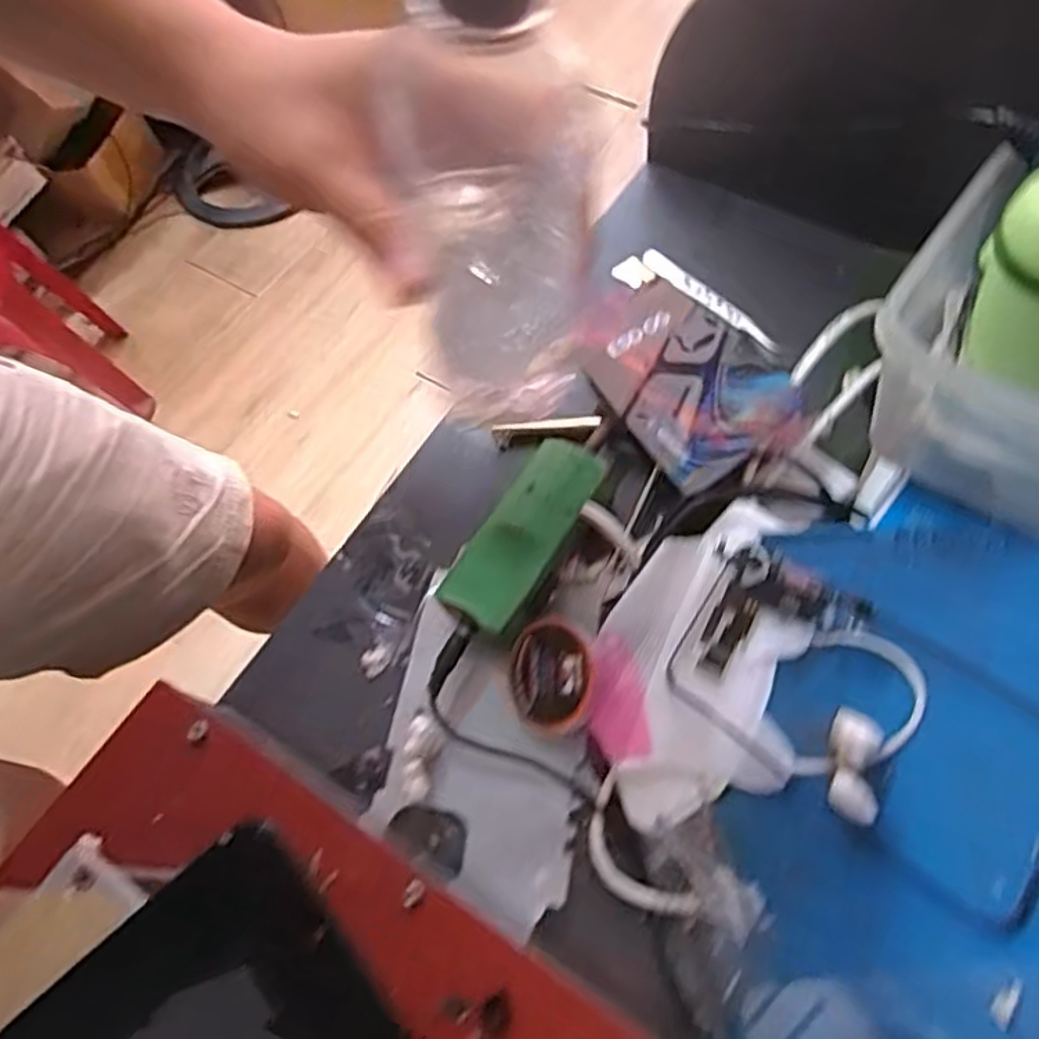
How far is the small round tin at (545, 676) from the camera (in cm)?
35.8
